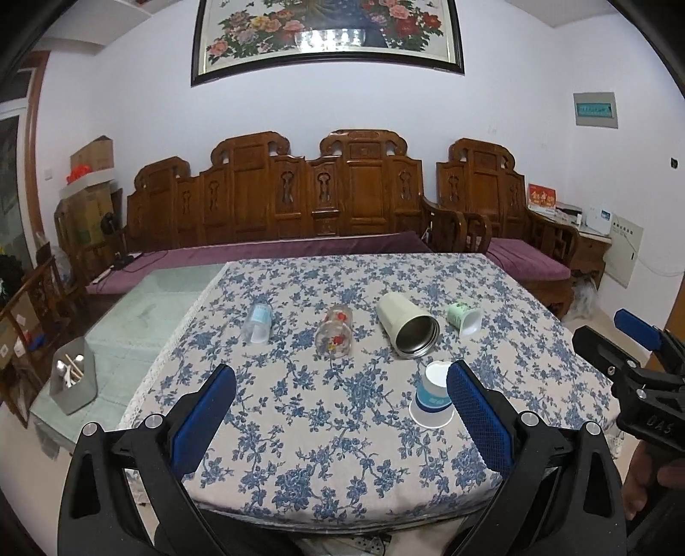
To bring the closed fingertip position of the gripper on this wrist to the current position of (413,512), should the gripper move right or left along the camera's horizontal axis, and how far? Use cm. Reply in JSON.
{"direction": "right", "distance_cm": 8.5}

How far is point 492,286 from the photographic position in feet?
2.329

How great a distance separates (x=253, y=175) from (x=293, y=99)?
1.800 ft

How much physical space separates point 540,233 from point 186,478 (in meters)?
1.962

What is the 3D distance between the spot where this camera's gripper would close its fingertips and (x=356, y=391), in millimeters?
307

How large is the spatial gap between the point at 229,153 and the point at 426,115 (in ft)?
4.155

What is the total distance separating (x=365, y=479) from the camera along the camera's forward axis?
269 millimetres

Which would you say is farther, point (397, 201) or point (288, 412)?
point (397, 201)

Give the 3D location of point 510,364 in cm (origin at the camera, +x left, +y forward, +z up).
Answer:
(-32.9, 42.7, -14.4)

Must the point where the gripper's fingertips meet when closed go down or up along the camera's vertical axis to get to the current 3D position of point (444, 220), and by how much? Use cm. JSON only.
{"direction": "up", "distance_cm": 36.9}

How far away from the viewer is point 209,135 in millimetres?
1340

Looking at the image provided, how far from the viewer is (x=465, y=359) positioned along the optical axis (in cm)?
45.6

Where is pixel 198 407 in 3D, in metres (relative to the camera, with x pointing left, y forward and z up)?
(0.051, 0.077, -0.041)

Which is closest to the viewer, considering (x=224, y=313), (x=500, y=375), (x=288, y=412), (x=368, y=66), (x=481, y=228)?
(x=288, y=412)

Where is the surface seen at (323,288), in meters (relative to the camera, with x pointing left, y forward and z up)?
(0.053, 0.724, 0.006)

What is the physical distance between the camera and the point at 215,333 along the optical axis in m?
0.542

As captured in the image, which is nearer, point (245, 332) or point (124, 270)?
point (245, 332)

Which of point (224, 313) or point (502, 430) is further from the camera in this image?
point (224, 313)

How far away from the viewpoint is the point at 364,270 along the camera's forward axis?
2.699 feet

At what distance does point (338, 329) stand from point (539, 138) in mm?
2100

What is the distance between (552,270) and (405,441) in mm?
1262

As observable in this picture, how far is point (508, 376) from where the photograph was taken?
40.1 cm

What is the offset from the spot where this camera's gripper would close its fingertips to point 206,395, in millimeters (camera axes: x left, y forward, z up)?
(50, -47, -5)

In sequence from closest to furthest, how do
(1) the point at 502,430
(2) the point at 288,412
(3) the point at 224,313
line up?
1. (1) the point at 502,430
2. (2) the point at 288,412
3. (3) the point at 224,313

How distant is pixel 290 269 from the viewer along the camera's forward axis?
2.763 feet

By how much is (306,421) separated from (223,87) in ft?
6.157

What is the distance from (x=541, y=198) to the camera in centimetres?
143.1
